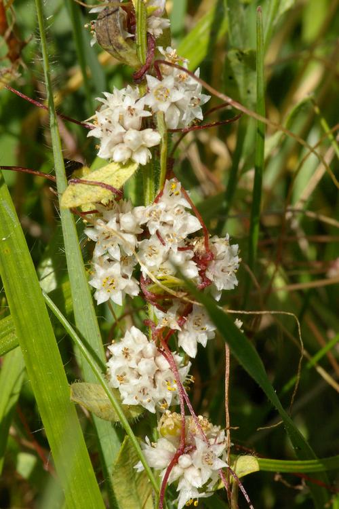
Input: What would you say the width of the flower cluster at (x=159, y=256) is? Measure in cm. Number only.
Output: 2.6
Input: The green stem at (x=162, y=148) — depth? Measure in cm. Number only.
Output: 14.7
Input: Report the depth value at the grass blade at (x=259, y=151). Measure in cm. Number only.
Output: 18.2
